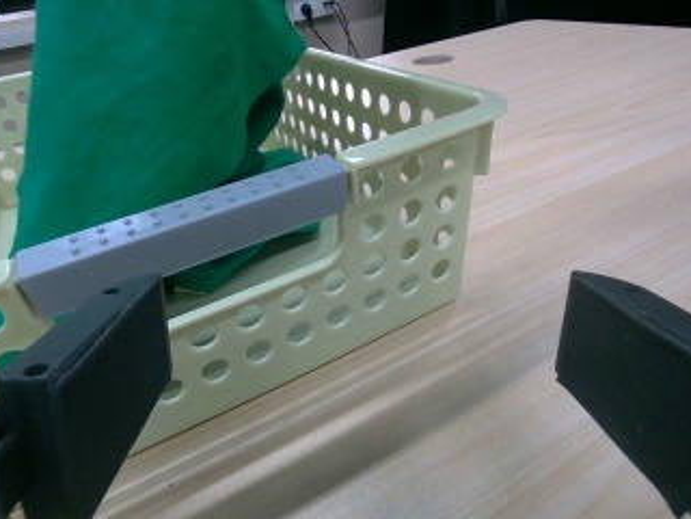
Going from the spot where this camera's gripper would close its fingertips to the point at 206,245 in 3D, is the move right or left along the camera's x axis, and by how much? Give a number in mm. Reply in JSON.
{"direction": "left", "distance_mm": 38}

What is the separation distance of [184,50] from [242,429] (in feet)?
0.42

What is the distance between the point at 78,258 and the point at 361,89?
159 millimetres

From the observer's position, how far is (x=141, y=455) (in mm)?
149

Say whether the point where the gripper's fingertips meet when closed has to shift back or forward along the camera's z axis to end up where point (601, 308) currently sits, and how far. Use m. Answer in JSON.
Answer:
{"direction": "back", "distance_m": 0.028}

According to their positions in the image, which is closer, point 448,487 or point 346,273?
point 448,487

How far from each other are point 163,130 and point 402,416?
0.13m

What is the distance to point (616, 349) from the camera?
82 mm

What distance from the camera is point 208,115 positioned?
0.16 m

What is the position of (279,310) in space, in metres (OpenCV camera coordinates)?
(-0.021, 0.016, 0.148)

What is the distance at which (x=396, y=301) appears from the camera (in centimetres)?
17.8

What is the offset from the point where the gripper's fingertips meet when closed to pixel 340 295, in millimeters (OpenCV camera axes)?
(-7, 4, 45)

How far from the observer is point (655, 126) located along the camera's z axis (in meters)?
0.33

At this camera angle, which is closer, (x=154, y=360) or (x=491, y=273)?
(x=154, y=360)

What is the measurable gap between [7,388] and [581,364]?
94 mm

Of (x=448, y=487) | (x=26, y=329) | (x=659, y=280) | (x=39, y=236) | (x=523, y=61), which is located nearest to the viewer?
(x=26, y=329)

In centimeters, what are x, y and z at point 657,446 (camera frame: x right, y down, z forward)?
(4.8, 2.9, 7.3)

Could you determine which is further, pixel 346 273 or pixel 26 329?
pixel 346 273

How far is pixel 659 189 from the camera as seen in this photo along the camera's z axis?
0.853 ft

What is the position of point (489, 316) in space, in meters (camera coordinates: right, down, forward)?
(0.057, 0.023, 0.190)

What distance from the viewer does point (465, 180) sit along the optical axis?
16.3 cm

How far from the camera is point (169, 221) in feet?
0.34

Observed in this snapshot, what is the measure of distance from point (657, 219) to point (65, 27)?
0.870ft

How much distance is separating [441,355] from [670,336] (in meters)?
0.11

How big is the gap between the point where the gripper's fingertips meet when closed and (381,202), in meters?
0.04

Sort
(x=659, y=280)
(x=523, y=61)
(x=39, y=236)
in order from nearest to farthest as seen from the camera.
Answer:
(x=39, y=236), (x=659, y=280), (x=523, y=61)

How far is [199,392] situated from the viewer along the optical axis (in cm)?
14.9
